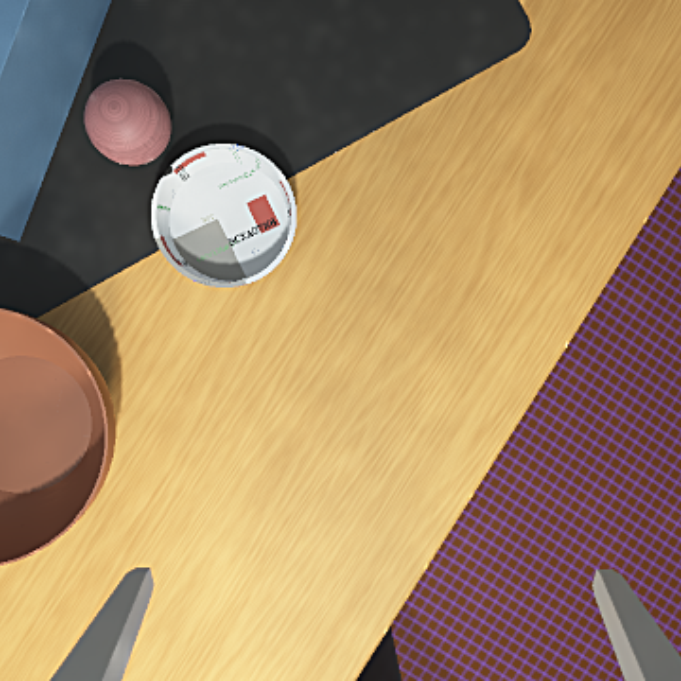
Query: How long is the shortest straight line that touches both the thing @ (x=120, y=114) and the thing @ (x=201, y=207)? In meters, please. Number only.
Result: 0.008
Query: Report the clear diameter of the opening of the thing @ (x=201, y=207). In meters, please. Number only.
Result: 0.067
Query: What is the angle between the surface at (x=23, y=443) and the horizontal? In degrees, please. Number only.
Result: 0
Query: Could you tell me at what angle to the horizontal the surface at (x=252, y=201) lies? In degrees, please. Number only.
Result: 0
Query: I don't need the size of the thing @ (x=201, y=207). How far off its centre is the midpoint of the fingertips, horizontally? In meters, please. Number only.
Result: 0.117
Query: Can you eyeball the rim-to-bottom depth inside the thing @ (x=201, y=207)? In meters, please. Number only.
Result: 0.015
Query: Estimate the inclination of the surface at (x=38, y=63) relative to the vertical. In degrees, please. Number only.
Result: 0
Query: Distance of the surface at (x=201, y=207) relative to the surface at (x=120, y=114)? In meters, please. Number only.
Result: 0.058
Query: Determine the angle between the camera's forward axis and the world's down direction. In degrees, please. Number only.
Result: 1
